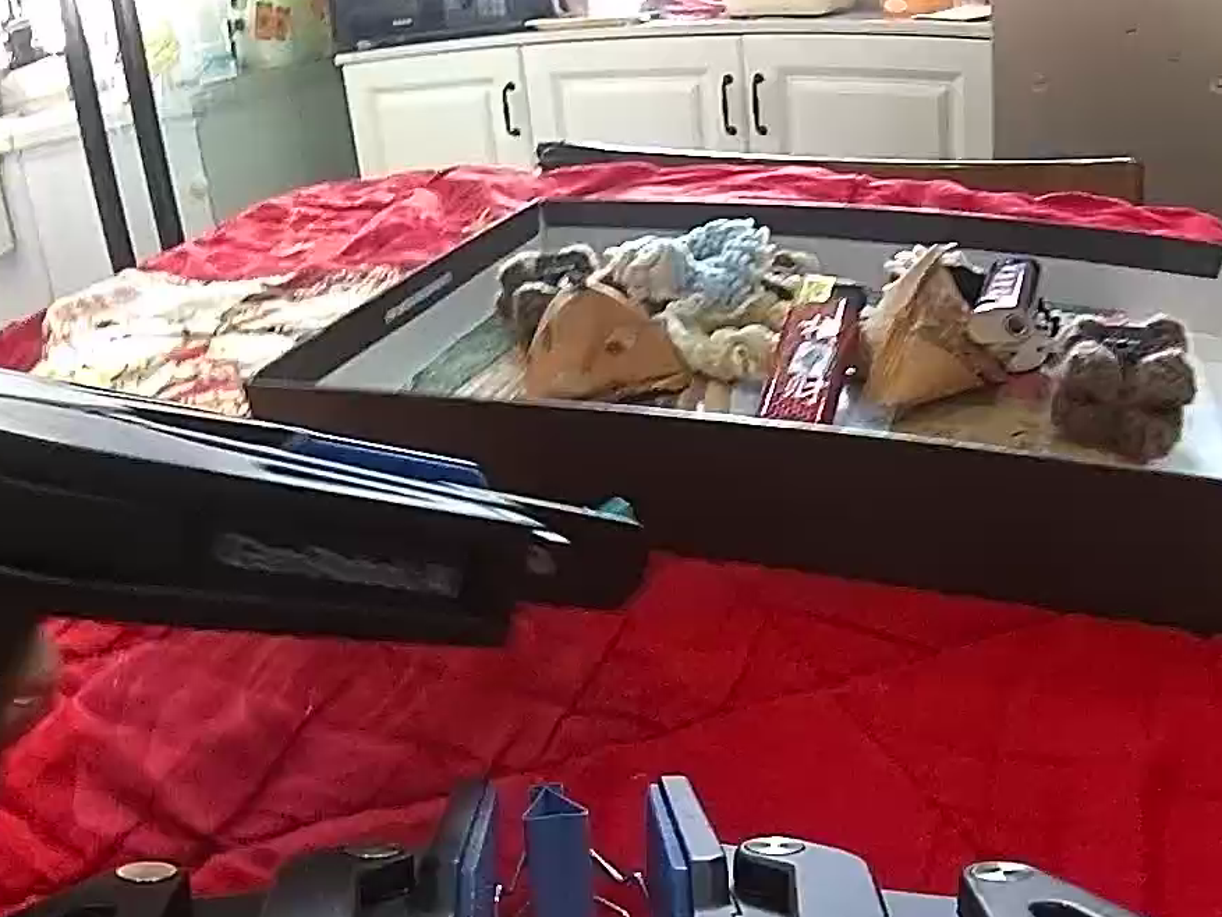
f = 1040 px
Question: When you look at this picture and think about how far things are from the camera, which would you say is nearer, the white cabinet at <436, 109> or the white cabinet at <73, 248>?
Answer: the white cabinet at <436, 109>

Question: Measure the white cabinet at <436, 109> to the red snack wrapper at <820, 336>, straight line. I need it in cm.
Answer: 192.4 centimetres

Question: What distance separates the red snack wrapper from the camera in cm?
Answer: 33.2 centimetres

